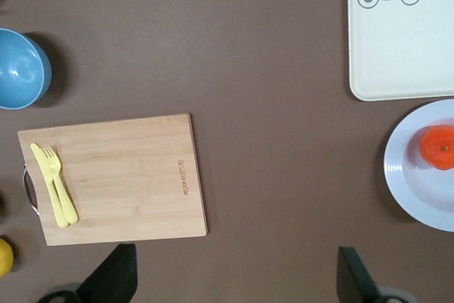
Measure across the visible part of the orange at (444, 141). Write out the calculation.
Physical size ≈ 7.5 cm
Endpoints: (444, 125), (444, 169)
Size in the image = 169 - 125 = 44 px
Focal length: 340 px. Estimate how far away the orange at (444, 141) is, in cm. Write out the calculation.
Distance = focal length · physical size / size in the image = 340 · 7.5 / 44 = 58.0 cm
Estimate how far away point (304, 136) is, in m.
0.620
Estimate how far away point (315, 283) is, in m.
0.681
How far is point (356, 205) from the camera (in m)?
0.644
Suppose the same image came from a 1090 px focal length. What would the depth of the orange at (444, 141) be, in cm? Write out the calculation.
Distance = focal length · physical size / size in the image = 1090 · 7.5 / 44 = 185.8 cm
